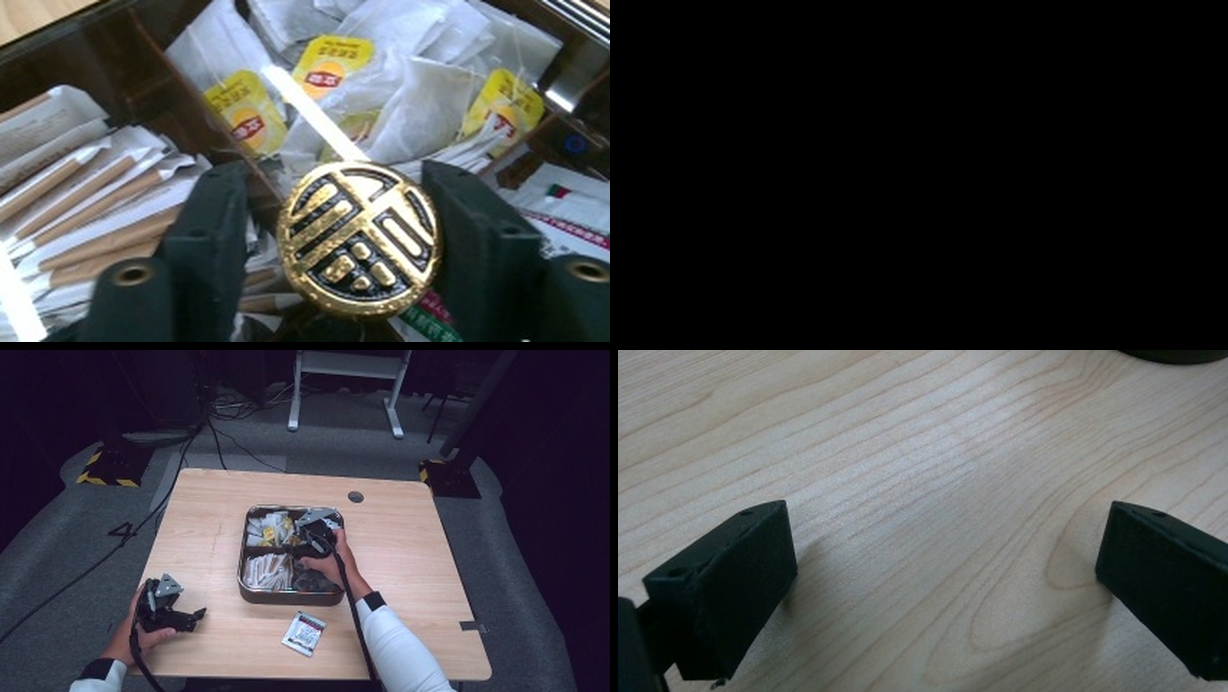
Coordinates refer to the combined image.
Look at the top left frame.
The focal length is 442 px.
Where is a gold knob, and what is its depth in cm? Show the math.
Location: (359, 238)
Endpoints: (359, 160), (359, 314)
Apparent span = 314 - 160 = 154 px
Real span ≈ 3.1 cm
Depth = focal length * real span / apparent span = 442 * 3.1 / 154 = 8.9 cm
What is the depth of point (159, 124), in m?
0.179
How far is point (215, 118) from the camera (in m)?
0.145
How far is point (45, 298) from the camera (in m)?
0.118
